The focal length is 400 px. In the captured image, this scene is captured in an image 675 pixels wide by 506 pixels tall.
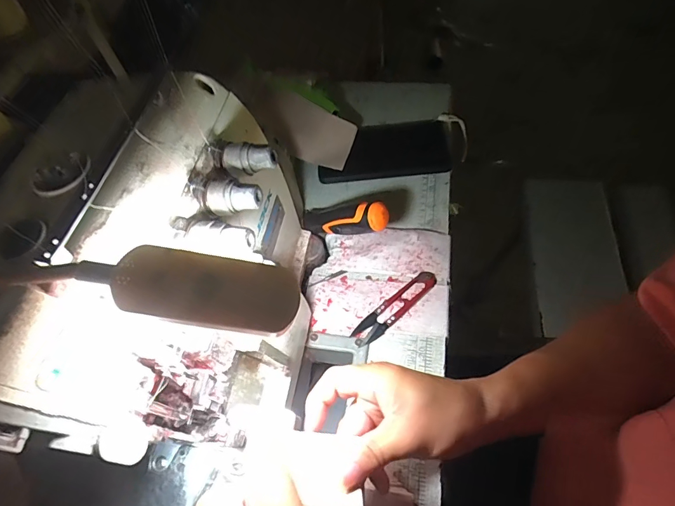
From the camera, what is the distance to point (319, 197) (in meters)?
0.49

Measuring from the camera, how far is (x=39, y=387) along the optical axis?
6.64 inches

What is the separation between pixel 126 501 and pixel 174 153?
0.684 ft

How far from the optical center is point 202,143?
259 millimetres

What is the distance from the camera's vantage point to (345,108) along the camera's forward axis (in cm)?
54.6

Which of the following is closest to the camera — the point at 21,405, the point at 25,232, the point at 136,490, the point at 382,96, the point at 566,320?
the point at 21,405

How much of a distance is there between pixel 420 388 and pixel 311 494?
0.09 m

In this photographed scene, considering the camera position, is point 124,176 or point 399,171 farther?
point 399,171

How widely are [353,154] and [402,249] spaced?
15.8 cm

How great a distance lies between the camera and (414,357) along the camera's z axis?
0.38m

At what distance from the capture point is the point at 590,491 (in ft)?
1.05

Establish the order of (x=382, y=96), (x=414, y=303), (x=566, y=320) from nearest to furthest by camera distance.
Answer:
1. (x=414, y=303)
2. (x=382, y=96)
3. (x=566, y=320)

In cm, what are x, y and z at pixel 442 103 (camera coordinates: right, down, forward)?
(14.2, -20.2, 54.0)

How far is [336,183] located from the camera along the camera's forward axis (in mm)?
497

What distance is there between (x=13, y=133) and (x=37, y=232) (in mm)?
110

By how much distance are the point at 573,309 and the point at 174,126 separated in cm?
63.2

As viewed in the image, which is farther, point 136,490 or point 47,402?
point 136,490

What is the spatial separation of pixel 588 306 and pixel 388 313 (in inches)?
16.61

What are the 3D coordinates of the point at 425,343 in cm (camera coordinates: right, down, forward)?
(8.5, 8.8, 38.6)

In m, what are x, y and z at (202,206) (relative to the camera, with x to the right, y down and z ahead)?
(-0.084, -0.029, 0.255)

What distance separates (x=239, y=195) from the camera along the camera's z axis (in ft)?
0.81

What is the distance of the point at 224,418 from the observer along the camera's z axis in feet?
0.85

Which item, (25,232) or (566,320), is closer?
(25,232)
